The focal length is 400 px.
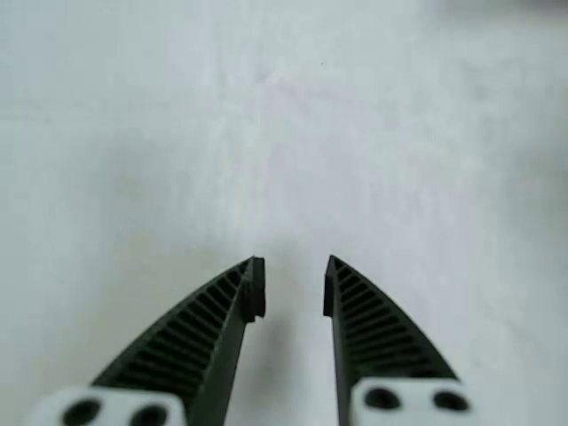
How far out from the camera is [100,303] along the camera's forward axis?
0.566 ft

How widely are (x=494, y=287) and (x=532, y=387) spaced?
3.3cm

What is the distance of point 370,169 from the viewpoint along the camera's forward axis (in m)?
0.17

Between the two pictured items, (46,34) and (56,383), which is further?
(46,34)

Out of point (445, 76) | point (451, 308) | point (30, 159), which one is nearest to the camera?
point (451, 308)

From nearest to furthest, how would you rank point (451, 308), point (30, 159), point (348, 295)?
1. point (348, 295)
2. point (451, 308)
3. point (30, 159)

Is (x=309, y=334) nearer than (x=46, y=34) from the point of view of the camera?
Yes

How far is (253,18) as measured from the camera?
0.672ft

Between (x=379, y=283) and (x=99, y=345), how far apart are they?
117 mm

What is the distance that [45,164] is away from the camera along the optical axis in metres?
0.20

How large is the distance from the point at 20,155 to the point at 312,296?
17.0 centimetres

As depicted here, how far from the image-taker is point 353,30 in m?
0.19

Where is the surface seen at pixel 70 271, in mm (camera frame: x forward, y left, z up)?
(181, 96, -27)

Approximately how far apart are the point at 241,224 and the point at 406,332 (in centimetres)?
9.2

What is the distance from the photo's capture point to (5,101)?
225mm

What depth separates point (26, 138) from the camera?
212 millimetres

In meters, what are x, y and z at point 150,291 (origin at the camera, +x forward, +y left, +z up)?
(0.169, 0.057, -0.033)

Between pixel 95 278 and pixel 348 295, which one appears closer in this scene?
pixel 348 295

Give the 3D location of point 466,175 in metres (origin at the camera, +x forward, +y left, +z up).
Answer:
(0.156, -0.071, 0.014)

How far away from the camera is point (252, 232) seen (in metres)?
0.17

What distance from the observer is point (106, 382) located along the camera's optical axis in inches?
3.17

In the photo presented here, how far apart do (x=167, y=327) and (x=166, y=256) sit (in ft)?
0.26

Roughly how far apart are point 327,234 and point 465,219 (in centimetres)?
5.2
